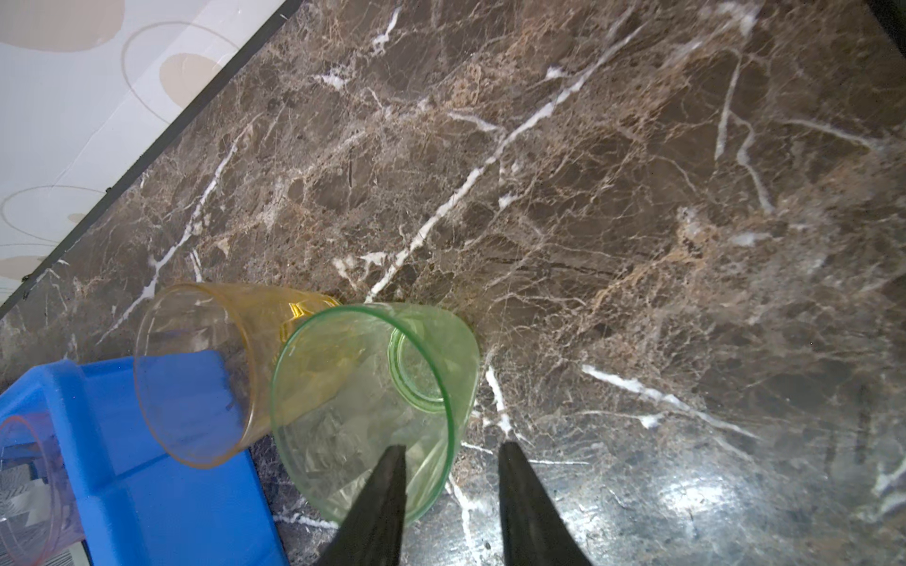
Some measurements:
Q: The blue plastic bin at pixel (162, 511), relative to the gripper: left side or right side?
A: left
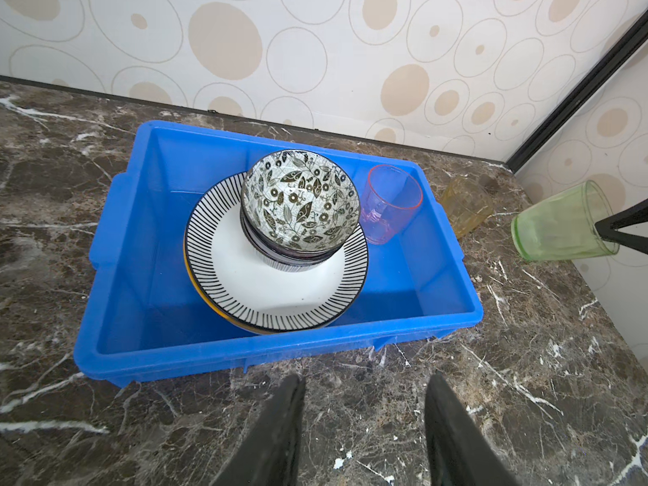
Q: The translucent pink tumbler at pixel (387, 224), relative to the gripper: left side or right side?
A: right
